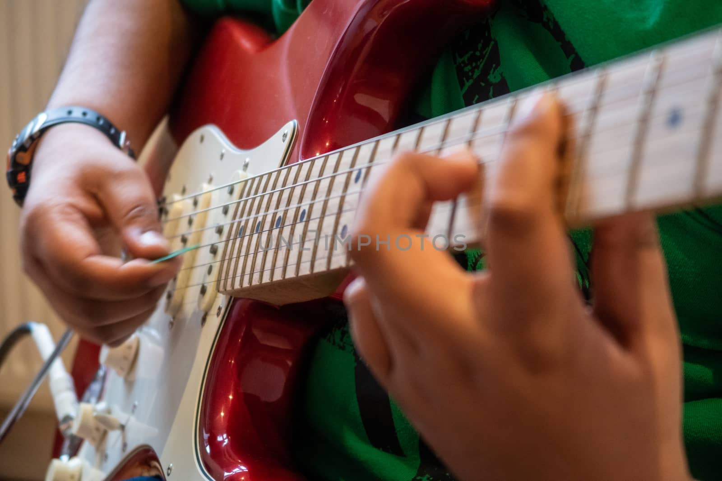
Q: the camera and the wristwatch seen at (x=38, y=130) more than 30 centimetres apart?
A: Yes.
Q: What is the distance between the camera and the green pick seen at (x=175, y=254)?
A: Approx. 39.7 centimetres.
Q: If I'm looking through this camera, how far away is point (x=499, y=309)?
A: Approx. 22.3 centimetres.
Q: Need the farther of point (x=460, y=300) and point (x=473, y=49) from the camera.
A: Point (x=473, y=49).
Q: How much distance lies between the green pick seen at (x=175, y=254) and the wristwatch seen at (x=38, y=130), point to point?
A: Approx. 15.5 centimetres.
